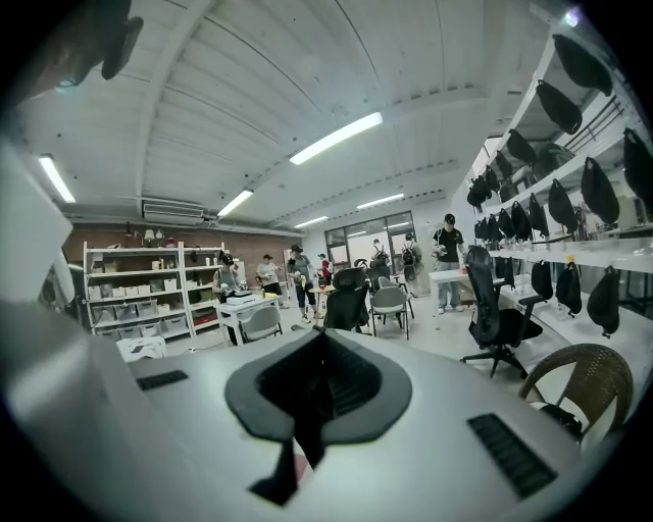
how much deeper in the frame is the surface at <358, 218> than the surface at <255, 191>
Give it in m. Round it.
Answer: 2.2
How far from the camera would you say the surface at <349, 184> is (m)? Round it.
Answer: 3.3
Is distance camera to the surface at <257, 318> smaller than 0.8 m?
Answer: No.
The surface at <198, 301> vs the surface at <386, 144>, which is nearer the lens?
Answer: surface at <386, 144>
If you measured straight from the surface at <436, 174> to the surface at <386, 144> with a ruler, what would you get (m)? Round it.
Answer: 1.6
Report the depth value at the surface at <436, 174>. Give it in m. Round it.
Answer: 2.7
how far is the surface at <349, 184> from the surface at <257, 318> in real life
Give it in m. Round it.
Answer: 3.2
Let me check the distance from the surface at <198, 301> to the surface at <358, 218>. Give it in m. Round it.
Answer: 5.0
